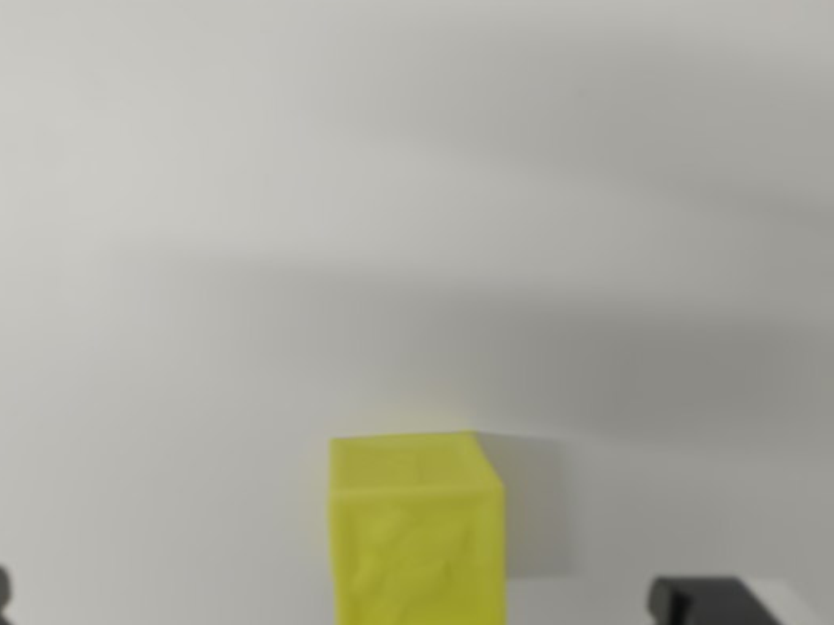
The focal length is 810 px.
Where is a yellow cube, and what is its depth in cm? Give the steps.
Location: (417, 498)
Edges: (332, 545), (503, 535)
Span in pixels = sqrt((503 - 332)^2 + (545 - 535)^2) = 171 px
Real span ≈ 5.3 cm
Depth = focal length * real span / span in pixels = 810 * 5.3 / 171 = 25.1 cm
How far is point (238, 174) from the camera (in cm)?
27.1
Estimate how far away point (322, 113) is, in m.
0.267
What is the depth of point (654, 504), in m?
0.302
